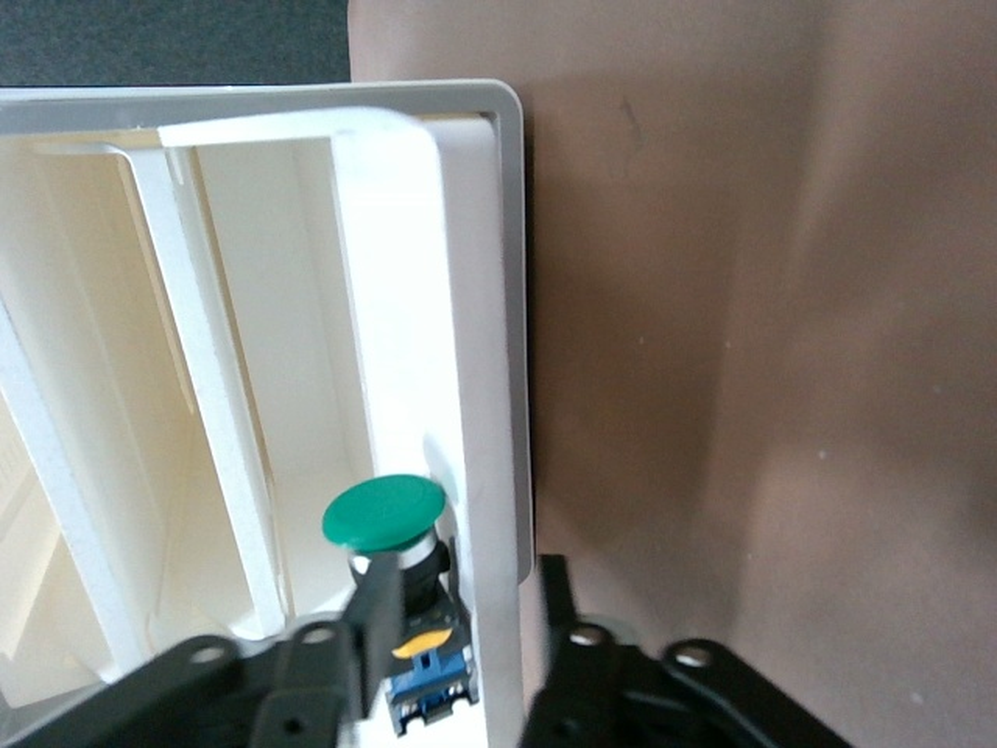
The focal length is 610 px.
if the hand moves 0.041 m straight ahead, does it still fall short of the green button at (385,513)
no
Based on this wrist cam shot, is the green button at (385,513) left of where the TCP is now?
yes
